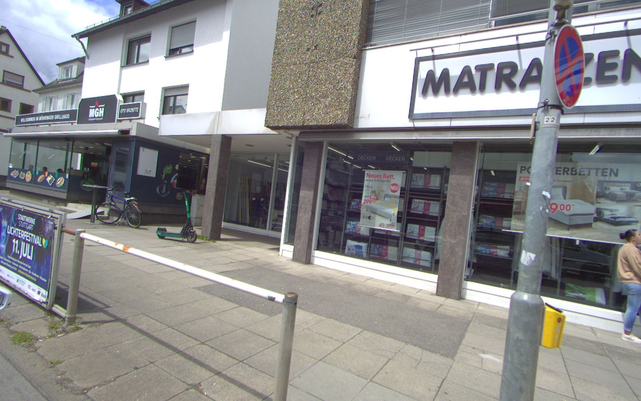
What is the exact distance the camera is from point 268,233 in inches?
450

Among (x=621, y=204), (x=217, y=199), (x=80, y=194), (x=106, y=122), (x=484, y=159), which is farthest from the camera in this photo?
(x=80, y=194)

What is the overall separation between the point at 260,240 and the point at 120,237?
374 centimetres

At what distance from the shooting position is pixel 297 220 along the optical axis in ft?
25.5

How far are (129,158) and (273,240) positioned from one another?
5.25m

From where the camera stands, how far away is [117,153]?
1100 centimetres

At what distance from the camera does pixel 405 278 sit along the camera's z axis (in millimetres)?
6485

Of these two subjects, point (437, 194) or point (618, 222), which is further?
point (437, 194)

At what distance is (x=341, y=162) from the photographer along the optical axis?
9461 millimetres

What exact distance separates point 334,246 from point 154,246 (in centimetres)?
451

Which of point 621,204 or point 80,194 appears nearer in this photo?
point 621,204

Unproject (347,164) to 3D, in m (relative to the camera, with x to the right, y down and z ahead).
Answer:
(0.78, -1.30, 9.96)

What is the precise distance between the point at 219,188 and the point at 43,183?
9980 mm

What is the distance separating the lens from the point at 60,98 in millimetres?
27006

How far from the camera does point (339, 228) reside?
9.68 m

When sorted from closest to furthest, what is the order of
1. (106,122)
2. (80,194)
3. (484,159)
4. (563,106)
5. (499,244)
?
(563,106) < (499,244) < (484,159) < (106,122) < (80,194)

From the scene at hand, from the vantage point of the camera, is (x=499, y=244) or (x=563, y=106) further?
(x=499, y=244)

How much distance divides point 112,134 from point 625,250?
41.2ft

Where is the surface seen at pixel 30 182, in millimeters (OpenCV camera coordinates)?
(-12950, -1161, 14626)

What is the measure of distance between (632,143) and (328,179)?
5.95m

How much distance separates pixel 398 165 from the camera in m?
7.55

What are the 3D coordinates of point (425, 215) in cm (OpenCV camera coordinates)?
(229, 11, 725)

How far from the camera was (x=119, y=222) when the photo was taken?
10.1 meters
